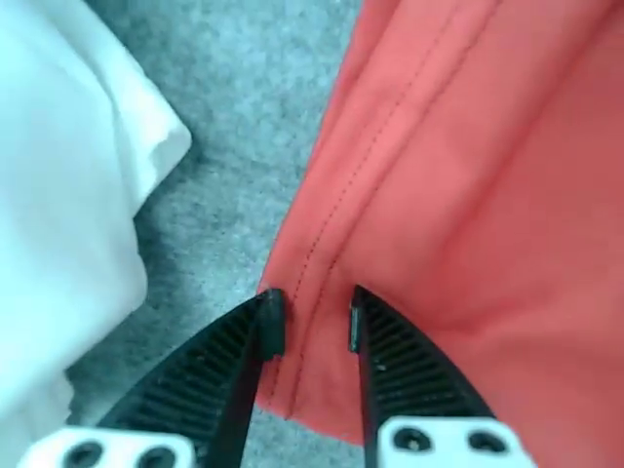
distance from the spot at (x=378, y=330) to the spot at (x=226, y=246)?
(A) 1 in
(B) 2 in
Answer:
(B) 2 in
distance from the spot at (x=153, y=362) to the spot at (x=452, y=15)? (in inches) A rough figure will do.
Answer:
5 in
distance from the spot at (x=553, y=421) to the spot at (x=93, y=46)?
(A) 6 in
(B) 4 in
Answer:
(A) 6 in
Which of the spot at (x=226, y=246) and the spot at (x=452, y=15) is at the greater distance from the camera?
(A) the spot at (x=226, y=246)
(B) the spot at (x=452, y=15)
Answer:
(A) the spot at (x=226, y=246)
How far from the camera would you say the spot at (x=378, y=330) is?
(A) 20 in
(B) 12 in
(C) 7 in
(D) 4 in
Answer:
(D) 4 in
